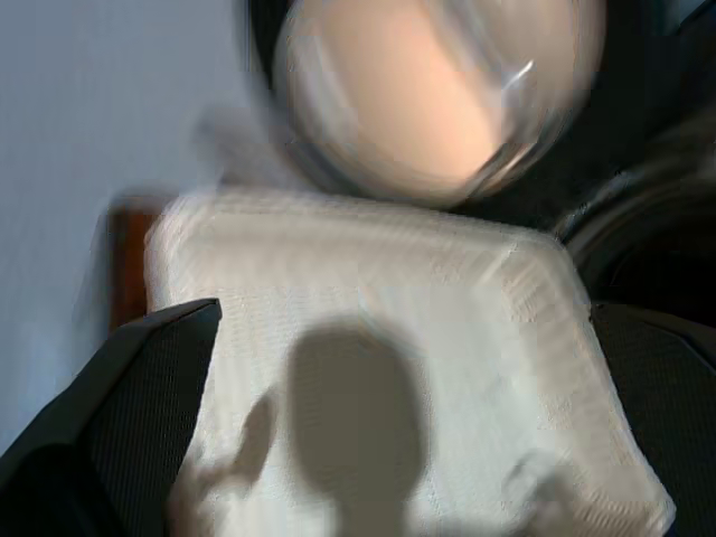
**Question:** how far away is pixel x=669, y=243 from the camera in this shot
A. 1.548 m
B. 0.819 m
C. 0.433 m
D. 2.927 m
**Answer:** C

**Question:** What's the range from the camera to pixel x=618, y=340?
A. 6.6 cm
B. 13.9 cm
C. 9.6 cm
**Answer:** C

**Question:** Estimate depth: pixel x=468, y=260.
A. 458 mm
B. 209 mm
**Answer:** A

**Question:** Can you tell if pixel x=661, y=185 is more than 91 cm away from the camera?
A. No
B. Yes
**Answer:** A

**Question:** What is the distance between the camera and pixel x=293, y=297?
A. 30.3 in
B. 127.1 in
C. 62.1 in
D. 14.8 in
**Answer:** D

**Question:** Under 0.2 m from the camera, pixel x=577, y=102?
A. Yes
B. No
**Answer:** B

